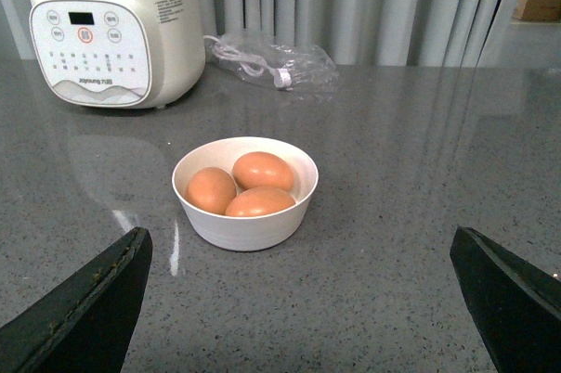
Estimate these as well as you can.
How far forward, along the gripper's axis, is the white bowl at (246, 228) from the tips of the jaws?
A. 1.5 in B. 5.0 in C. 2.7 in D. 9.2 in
B.
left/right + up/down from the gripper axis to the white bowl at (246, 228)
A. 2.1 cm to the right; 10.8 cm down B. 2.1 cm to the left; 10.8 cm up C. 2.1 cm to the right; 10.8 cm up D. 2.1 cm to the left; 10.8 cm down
D.
